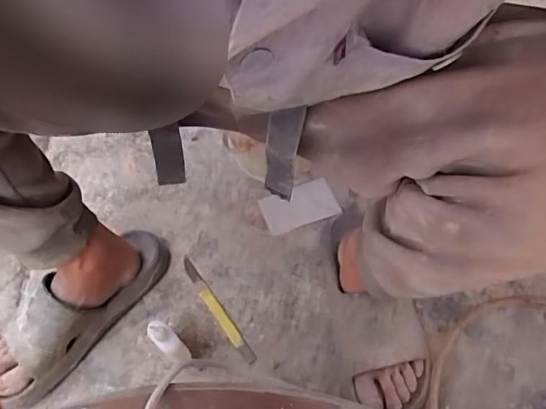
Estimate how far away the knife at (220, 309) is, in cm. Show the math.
Edge pixels: (183, 261), (253, 363)
True size parallel to the image plane ≈ 17.0 cm
Size in the image = √((253 − 183)² + (363 − 261)²) = 124 px
Focal length ≈ 500 px
Distance = focal length × true size ÷ size in the image = 500 × 17.0 ÷ 124 = 68.5 cm
